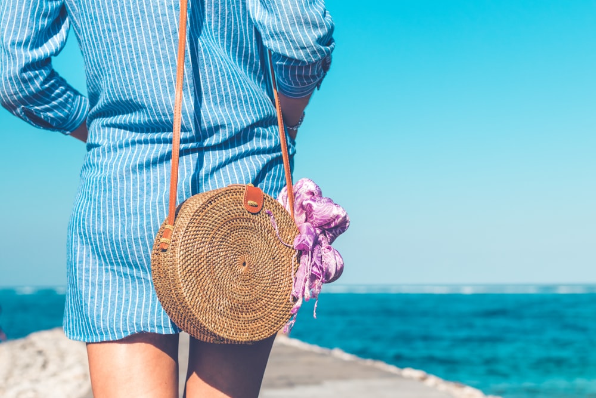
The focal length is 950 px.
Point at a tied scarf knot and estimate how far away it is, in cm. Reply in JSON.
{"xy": [314, 241], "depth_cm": 124.8}
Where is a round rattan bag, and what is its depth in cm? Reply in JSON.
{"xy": [227, 265], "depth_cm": 119.0}
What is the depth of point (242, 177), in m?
1.248
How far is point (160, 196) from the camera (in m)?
1.209
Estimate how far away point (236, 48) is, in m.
1.295
